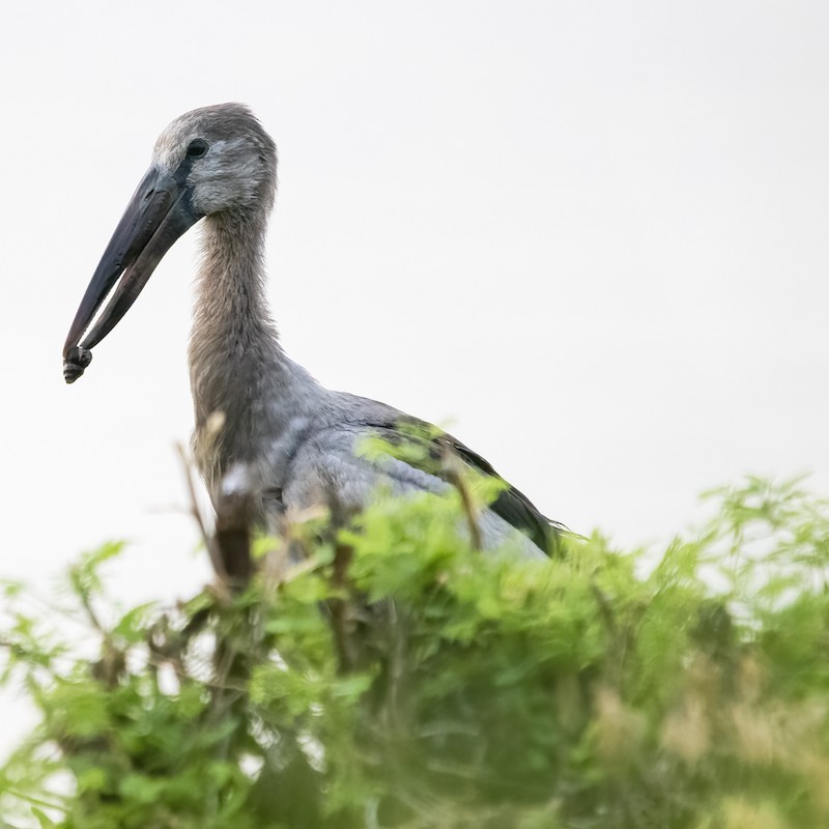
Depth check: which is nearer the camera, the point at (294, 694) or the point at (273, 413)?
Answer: the point at (294, 694)
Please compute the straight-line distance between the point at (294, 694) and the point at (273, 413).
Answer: roughly 24.3 inches
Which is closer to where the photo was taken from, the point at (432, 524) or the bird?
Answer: the point at (432, 524)
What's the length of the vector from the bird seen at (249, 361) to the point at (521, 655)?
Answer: roughly 25.0 inches
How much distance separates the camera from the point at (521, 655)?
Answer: roughly 31.3 inches
